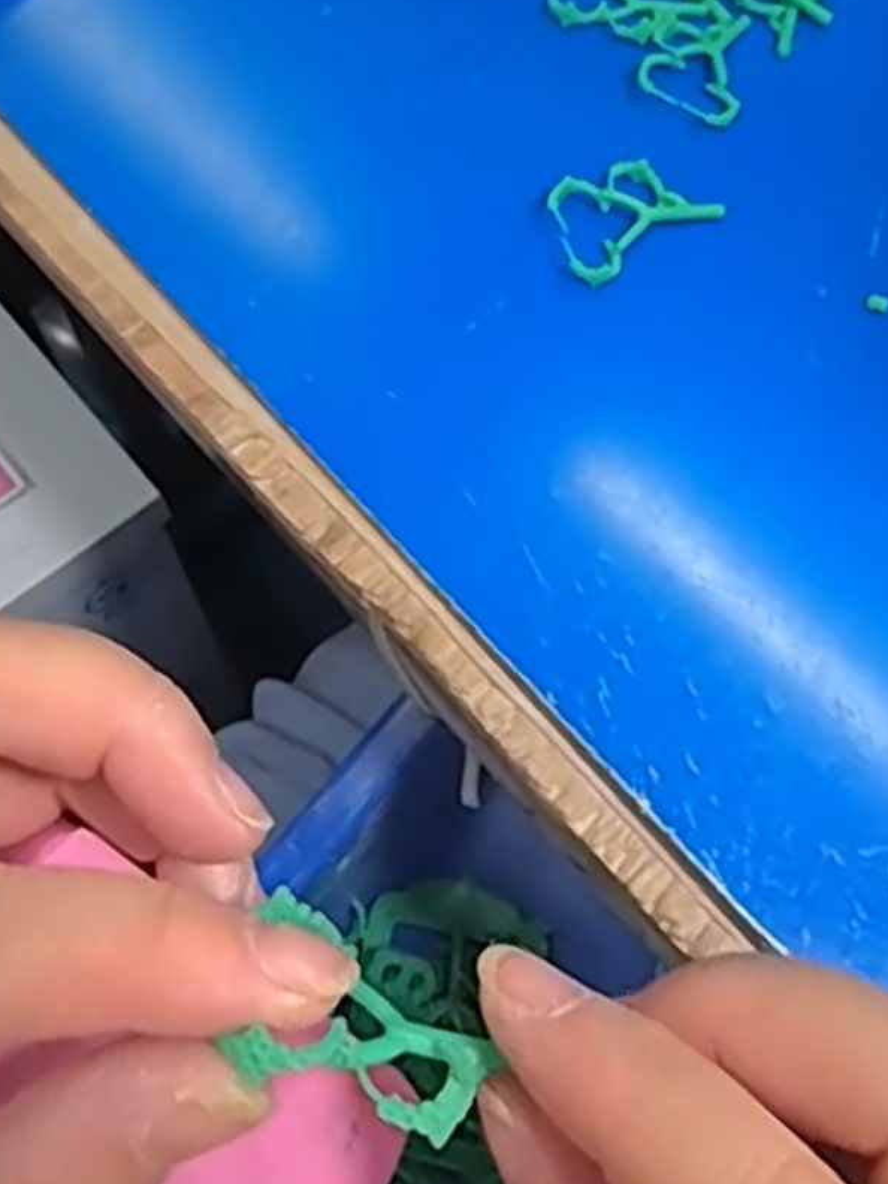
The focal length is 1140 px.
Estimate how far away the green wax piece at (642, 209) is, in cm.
26.2
